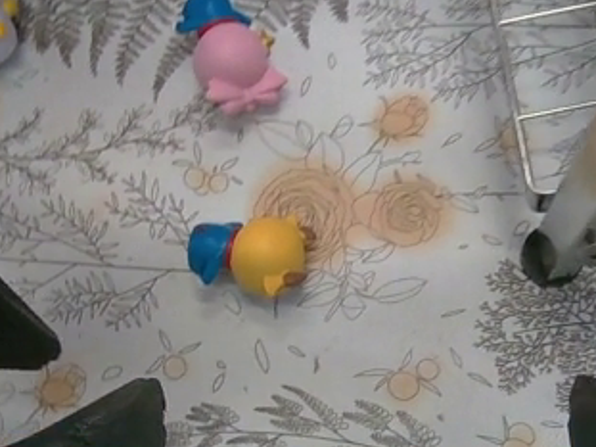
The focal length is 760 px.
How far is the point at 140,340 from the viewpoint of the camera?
300 mm

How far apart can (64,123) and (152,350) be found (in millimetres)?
106

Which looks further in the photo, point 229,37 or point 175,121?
point 175,121

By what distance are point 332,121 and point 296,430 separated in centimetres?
12.3

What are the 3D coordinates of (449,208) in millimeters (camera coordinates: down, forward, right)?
(-6, 290, 59)

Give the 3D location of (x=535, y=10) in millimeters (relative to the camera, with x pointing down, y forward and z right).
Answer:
(-86, 306, 97)

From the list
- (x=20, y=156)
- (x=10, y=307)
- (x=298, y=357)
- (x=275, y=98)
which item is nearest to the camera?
(x=10, y=307)

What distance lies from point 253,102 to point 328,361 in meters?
0.106

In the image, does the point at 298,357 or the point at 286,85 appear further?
the point at 286,85

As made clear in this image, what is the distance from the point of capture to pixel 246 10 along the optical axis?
0.332 metres

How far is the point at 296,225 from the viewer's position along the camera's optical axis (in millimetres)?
283

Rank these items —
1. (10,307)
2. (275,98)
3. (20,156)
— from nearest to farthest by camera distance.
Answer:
1. (10,307)
2. (275,98)
3. (20,156)

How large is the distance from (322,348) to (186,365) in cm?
5.4

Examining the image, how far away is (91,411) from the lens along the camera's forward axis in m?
0.122

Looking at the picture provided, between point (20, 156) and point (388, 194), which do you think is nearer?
point (388, 194)

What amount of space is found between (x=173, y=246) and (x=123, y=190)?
0.033m

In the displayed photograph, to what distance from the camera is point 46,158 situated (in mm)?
331

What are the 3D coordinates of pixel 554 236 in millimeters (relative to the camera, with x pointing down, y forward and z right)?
(4, 243, 85)

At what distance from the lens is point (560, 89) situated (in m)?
0.294

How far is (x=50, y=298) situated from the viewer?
313mm

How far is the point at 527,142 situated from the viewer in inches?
11.45

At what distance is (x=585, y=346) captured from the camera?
0.870 ft

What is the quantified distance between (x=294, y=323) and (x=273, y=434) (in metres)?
0.043
